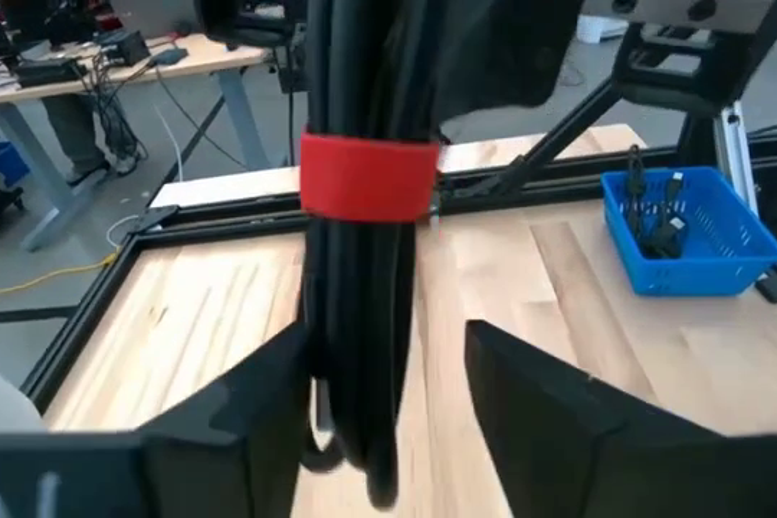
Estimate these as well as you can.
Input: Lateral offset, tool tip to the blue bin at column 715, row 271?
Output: 12.3 inches to the right
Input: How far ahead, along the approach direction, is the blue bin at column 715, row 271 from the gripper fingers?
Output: approximately 11.2 inches
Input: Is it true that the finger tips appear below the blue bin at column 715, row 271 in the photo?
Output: yes
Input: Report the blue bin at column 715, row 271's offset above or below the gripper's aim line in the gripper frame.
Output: 3.6 inches down
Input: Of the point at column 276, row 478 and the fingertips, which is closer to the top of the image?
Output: the fingertips
